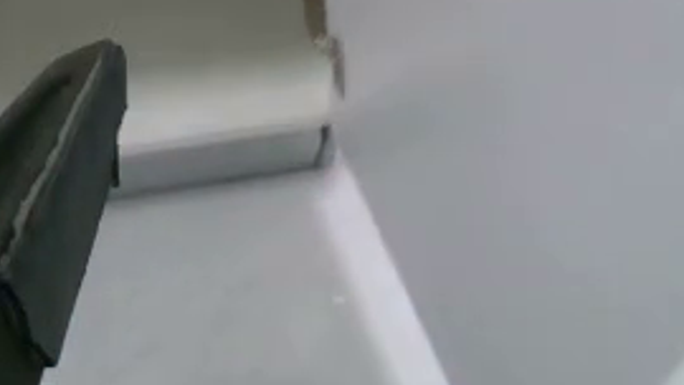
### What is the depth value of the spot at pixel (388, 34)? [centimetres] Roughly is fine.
54 cm

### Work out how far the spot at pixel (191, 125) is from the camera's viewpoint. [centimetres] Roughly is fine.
74 cm

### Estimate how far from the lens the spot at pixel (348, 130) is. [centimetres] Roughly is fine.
74 cm

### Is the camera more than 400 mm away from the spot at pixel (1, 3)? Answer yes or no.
yes

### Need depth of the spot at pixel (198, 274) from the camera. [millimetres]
809 mm

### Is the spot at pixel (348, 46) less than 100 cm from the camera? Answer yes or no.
yes

